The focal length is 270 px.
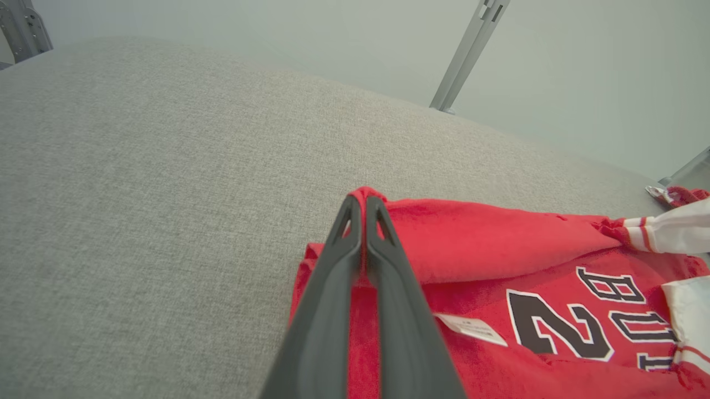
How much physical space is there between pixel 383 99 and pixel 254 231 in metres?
0.270

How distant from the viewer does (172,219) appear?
0.518 ft

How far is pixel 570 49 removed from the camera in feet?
2.054

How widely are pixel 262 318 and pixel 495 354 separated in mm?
128

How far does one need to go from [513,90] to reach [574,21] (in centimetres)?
18.3

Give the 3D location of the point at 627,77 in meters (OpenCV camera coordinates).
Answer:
(0.709, -0.293, 0.671)

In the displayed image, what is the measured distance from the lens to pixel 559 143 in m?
0.810

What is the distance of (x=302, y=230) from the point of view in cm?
17.6

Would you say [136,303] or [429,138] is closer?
[136,303]

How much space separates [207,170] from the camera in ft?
0.620

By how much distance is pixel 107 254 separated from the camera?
0.135m

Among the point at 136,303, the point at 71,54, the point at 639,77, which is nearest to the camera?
the point at 136,303

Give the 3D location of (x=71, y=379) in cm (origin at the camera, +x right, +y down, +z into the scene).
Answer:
(-11.8, 7.9, 10.1)

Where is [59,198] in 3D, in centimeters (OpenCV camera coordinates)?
(-17.4, 0.5, 14.8)

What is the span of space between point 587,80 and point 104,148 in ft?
3.130

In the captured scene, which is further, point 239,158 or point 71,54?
point 71,54

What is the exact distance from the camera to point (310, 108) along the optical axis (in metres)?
0.285

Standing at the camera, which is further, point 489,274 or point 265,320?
point 489,274

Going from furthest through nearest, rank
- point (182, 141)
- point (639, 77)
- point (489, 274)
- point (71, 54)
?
point (639, 77) > point (71, 54) > point (182, 141) > point (489, 274)

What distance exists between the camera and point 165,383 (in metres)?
0.110

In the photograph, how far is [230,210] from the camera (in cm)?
17.2

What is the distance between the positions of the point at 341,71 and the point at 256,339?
0.627 metres

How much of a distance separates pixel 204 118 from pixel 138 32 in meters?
0.570
